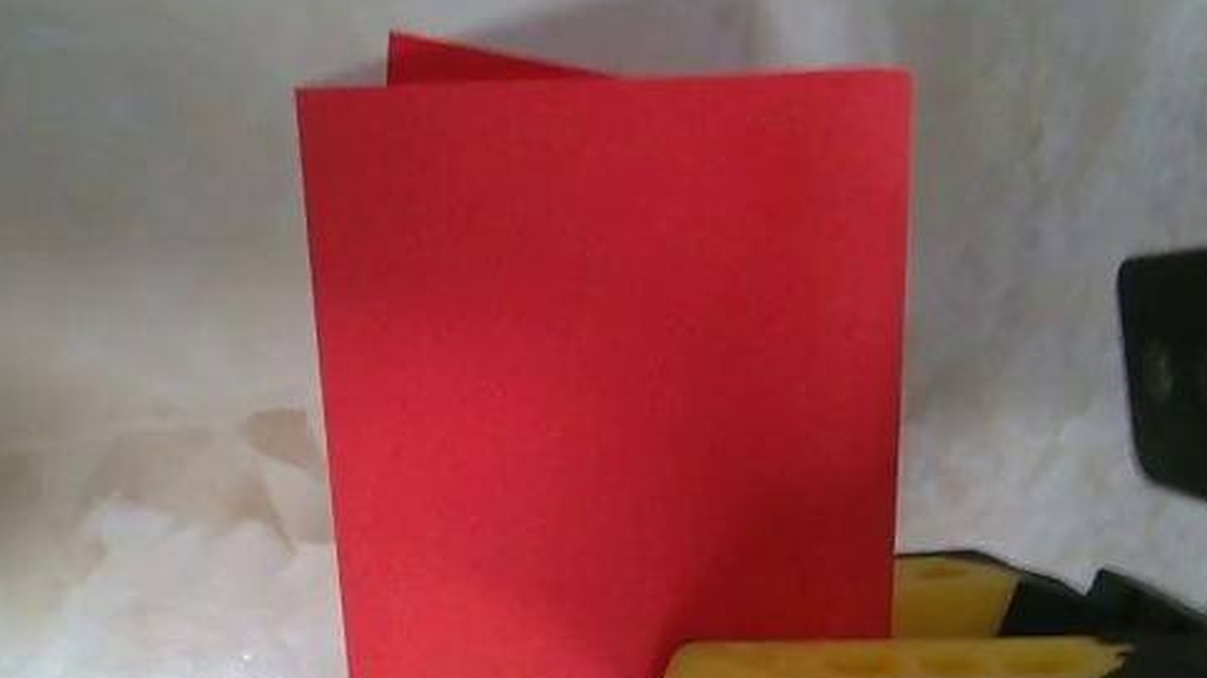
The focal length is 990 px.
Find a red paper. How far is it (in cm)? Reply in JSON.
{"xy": [614, 297], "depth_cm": 14.2}
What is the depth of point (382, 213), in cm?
13.2
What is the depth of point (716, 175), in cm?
14.1
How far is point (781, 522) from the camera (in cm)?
15.3
